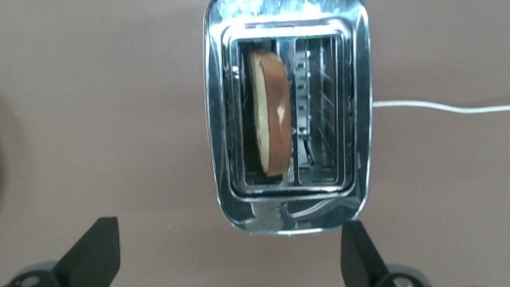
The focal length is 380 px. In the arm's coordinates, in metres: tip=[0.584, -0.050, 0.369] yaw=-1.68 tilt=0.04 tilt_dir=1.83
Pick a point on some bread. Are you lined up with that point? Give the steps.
Bread: pixel (269, 113)
Where the gripper would land: (253, 128)
Error right in the image ≈ 0.015 m
Error up in the image ≈ 0.024 m
Image right, in the arm's axes = (cos(yaw), sin(yaw)) = (cos(-1.68), sin(-1.68)) = (-0.109, -0.994)
Image up, in the arm's axes = (-sin(yaw), cos(yaw)) = (0.994, -0.109)
Move = error right × image right + error up × image up = 0.015 × (-0.109, -0.994) + 0.024 × (0.994, -0.109) = (0.022, -0.018) m
New position = tip + move = (0.584, -0.050) + (0.022, -0.018) = (0.606, -0.068) m
Distance to move = √(0.022² + (-0.018)²) = 0.028 m
Lined up (within 0.02 m)? 0.028 ≥ 0.02, so no
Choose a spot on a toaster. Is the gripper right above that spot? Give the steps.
Toaster: pixel (286, 8)
Where the gripper would land: (253, 128)
Error right in the image ≈ 0.032 m
Error up in the image ≈ 0.110 m
Image right, in the arm's axes = (cos(yaw), sin(yaw)) = (cos(-1.68), sin(-1.68)) = (-0.109, -0.994)
Image up, in the arm's axes = (-sin(yaw), cos(yaw)) = (0.994, -0.109)
Move = error right × image right + error up × image up = 0.032 × (-0.109, -0.994) + 0.110 × (0.994, -0.109) = (0.106, -0.044) m
New position = tip + move = (0.584, -0.050) + (0.106, -0.044) = (0.690, -0.094) m
Distance to move = √(0.106² + (-0.044)²) = 0.115 m
Lined up (within 0.02 m)? 0.115 ≥ 0.02, so no
